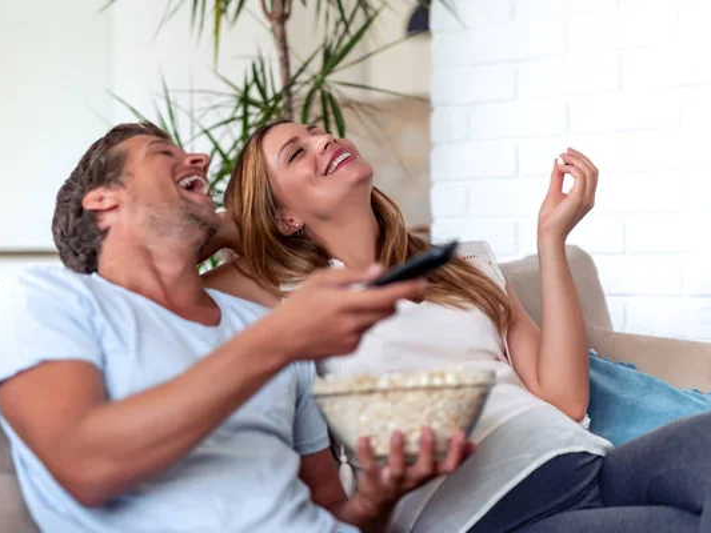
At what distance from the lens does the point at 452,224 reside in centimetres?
312

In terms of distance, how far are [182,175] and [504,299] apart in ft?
2.22

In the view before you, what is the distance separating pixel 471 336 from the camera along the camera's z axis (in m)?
1.78

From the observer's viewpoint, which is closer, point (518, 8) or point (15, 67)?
point (518, 8)

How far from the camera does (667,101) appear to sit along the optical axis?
2865 mm

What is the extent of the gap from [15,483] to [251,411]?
29cm

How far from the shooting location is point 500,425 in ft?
5.17

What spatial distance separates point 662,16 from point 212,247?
162 cm

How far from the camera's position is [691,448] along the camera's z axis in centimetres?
144

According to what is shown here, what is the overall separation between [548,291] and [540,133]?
1.23 m

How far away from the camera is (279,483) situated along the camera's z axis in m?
1.27

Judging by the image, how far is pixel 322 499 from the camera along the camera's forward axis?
1.48m

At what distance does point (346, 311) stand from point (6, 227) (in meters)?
3.91

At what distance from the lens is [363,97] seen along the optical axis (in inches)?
199

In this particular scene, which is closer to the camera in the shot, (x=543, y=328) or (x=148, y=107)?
(x=543, y=328)

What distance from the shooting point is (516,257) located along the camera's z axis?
3.05m

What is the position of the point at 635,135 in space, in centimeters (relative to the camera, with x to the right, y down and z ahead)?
(75, -35, 290)

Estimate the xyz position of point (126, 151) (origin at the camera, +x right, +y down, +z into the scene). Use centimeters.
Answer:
(-32, -16, 151)

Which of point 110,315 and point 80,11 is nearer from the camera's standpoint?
point 110,315

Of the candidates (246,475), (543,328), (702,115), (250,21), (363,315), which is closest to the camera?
(363,315)

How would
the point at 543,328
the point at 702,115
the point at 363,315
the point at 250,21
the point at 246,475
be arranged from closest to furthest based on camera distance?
1. the point at 363,315
2. the point at 246,475
3. the point at 543,328
4. the point at 702,115
5. the point at 250,21

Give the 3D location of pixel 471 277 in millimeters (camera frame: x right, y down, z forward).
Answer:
(204, 20, 1909)

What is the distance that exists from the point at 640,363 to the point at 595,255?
2.35 ft
